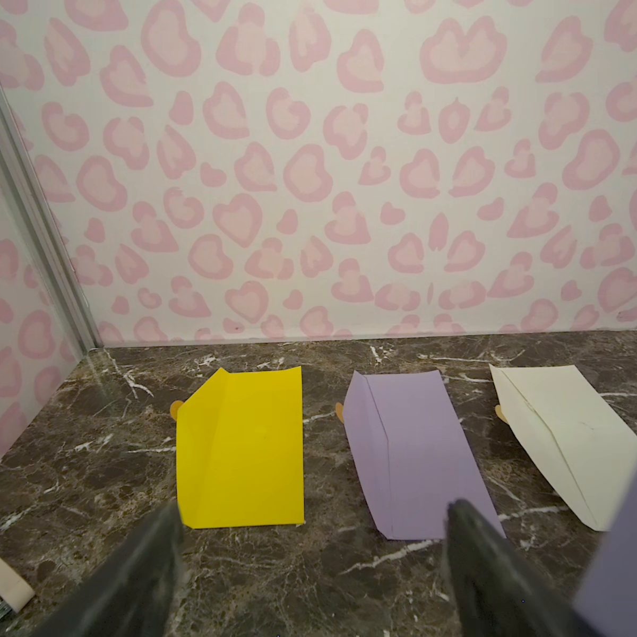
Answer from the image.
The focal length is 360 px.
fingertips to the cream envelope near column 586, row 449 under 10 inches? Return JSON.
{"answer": false}
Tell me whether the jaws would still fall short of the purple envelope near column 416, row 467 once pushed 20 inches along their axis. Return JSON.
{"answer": false}
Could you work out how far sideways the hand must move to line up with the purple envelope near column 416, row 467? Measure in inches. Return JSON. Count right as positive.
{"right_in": 4.6}
